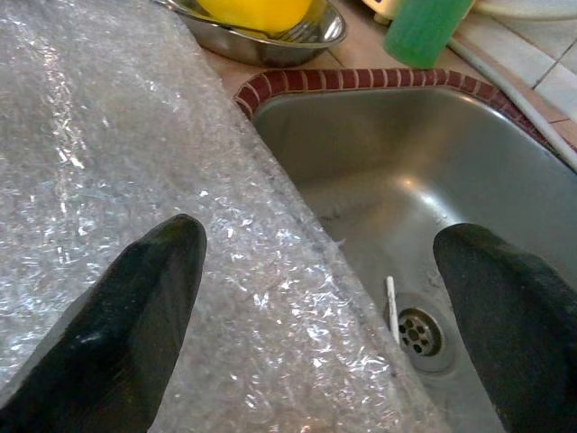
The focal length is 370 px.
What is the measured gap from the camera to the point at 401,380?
123 millimetres

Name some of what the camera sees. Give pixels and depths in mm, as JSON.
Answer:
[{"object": "white stick", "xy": [391, 307], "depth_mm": 366}]

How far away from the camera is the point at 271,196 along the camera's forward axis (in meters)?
0.17

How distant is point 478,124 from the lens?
398mm

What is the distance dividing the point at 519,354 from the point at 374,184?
1.273ft

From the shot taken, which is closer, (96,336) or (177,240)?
(96,336)

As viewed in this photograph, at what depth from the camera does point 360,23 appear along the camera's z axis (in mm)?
400

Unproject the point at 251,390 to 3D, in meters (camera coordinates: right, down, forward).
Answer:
(-0.012, 0.054, 0.110)

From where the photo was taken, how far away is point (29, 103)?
164 mm

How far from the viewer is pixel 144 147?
164 mm

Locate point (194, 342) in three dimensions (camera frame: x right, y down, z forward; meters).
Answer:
(-0.030, 0.041, 0.114)

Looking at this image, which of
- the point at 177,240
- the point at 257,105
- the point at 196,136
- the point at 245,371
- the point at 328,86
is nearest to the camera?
the point at 177,240

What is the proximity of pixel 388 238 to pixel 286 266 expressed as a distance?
308 mm

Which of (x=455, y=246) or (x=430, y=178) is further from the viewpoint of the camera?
(x=430, y=178)

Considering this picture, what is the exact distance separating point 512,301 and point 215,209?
0.369ft

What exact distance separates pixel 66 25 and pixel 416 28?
297mm

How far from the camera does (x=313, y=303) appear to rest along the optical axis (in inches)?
5.29

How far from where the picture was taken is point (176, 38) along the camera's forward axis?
0.766 feet
